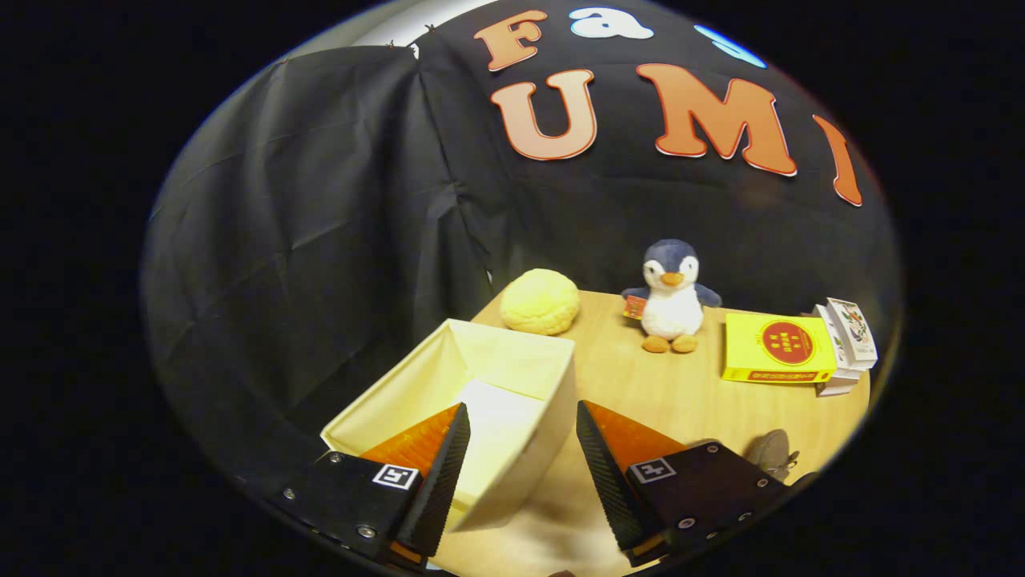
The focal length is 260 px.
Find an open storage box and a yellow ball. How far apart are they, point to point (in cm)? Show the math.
Open storage box: at (520, 365), depth: about 35.2 cm
Yellow ball: at (540, 301), depth: about 49.4 cm
Offset across the image: about 10.7 cm
Depth offset = 49.4 - 35.2 = 14.2 cm
Straight-line distance = sqrt(offset across the image^2 + depth offset^2) = sqrt(10.7^2 + 14.2^2) = 17.8 cm
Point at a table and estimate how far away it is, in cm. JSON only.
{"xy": [641, 393], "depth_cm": 37.4}
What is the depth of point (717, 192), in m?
0.426
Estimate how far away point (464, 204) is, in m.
0.847
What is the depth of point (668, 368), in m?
0.402
